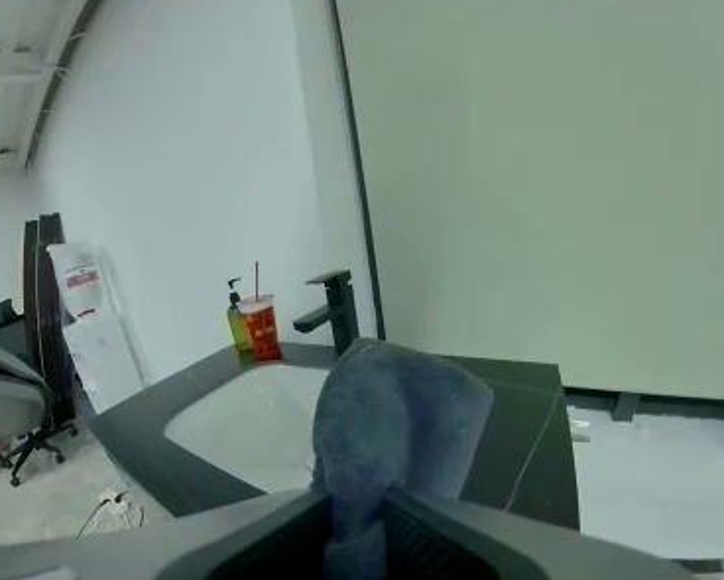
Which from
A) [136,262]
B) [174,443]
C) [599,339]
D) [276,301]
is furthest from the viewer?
[136,262]

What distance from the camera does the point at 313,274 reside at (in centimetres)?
76.5

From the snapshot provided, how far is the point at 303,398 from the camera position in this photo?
22.18 inches

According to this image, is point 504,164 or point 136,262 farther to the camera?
point 136,262

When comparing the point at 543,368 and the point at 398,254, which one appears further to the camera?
the point at 398,254

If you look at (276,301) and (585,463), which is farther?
(276,301)

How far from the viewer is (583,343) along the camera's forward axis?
0.64 metres

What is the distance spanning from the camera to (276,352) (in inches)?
25.90

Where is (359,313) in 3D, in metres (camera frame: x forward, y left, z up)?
(0.861, 0.008, -0.068)

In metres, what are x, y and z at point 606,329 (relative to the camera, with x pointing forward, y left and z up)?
(0.601, -0.604, -0.071)

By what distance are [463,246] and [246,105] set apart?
690 mm

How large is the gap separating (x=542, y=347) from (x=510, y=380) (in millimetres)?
366

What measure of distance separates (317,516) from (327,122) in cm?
81.9

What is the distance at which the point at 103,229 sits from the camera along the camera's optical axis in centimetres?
131.6

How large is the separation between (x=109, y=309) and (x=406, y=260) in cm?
167.6

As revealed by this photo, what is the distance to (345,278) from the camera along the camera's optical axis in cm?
54.9

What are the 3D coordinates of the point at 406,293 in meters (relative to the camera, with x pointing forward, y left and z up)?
(0.856, -0.129, -0.010)

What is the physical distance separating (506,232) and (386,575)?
0.74 metres

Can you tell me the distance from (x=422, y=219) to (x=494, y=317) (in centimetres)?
32.3

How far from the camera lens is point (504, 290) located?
71.6 cm

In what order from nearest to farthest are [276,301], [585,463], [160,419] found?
[160,419] < [585,463] < [276,301]

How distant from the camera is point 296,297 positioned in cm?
81.0

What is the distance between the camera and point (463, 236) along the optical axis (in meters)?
0.74
